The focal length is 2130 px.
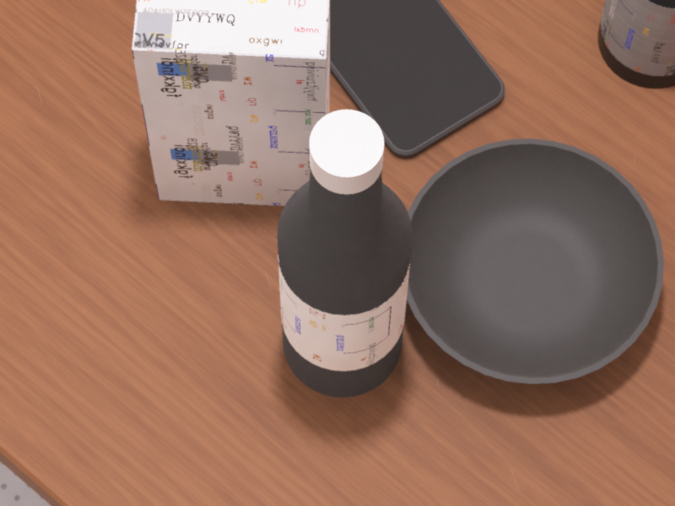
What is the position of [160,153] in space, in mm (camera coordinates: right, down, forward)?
(-87, -49, 1046)

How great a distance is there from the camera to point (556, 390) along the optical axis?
1061 millimetres

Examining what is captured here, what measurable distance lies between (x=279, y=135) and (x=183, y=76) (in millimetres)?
71

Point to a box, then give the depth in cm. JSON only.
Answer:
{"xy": [231, 95], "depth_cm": 98.4}

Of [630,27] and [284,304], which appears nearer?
[284,304]

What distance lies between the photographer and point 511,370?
3.431 feet

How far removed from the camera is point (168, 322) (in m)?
1.074

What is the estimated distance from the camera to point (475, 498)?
3.410 feet

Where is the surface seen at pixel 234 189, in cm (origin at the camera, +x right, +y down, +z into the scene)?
(-5.2, -3.2, 108.2)

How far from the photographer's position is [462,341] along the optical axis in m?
1.057

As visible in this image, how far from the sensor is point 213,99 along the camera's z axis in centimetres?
98.8

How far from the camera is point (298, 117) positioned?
3.287 feet

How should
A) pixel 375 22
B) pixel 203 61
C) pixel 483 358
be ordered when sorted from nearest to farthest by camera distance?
pixel 203 61 < pixel 483 358 < pixel 375 22

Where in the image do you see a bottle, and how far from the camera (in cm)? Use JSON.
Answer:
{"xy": [343, 262], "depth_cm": 91.5}

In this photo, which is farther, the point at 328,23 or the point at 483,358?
the point at 483,358

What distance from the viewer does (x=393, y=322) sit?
99.2cm

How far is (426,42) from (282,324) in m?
0.187

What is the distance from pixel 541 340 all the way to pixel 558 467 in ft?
0.215

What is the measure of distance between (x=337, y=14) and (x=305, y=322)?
0.222 metres
